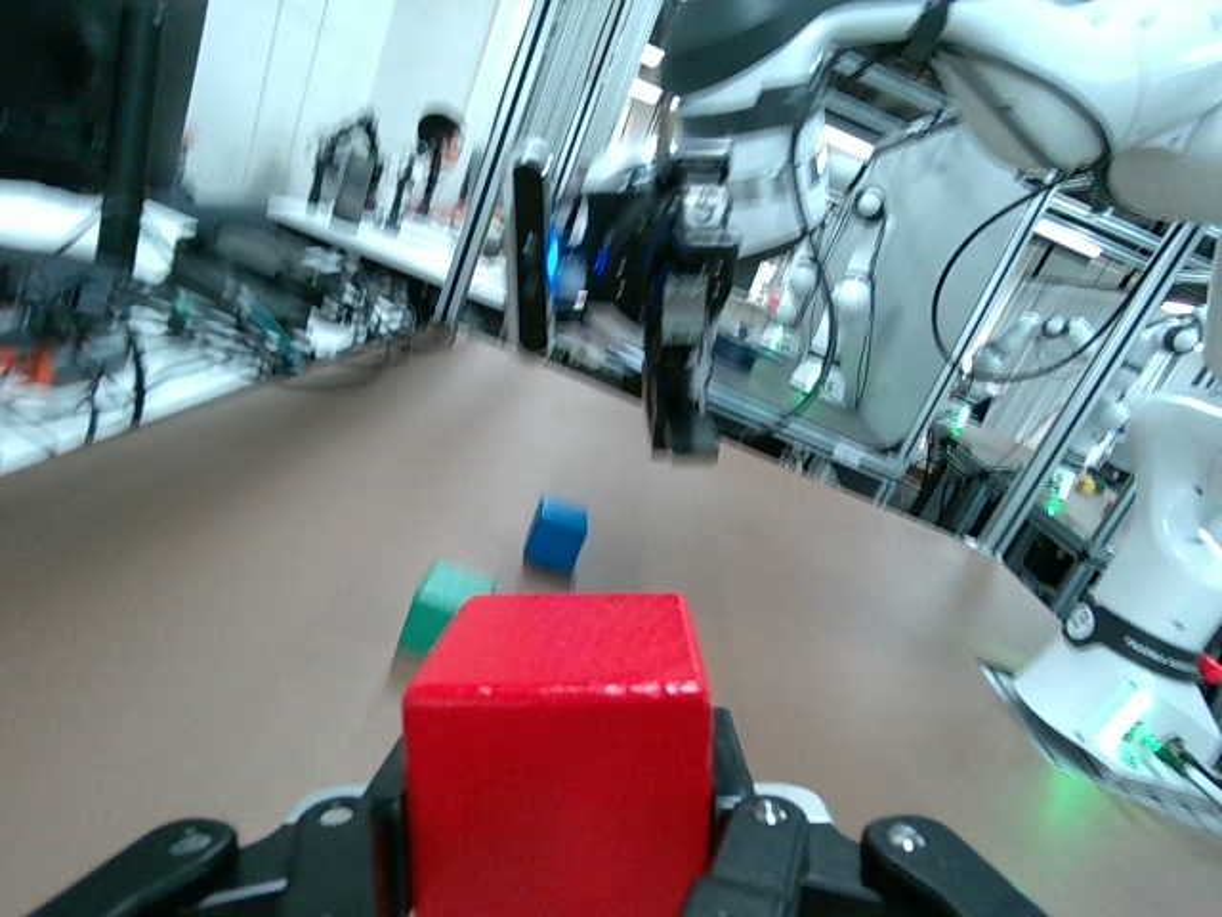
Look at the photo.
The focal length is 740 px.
If depth is the z coordinate along the optical axis, pointing away from the lens, is the depth of the red block at pixel (558, 711) lower than that of the blue block at pixel (558, 530)?
Answer:
yes
Is `depth(the red block at pixel (558, 711)) - depth(the blue block at pixel (558, 530))` negative or positive?
Answer:
negative
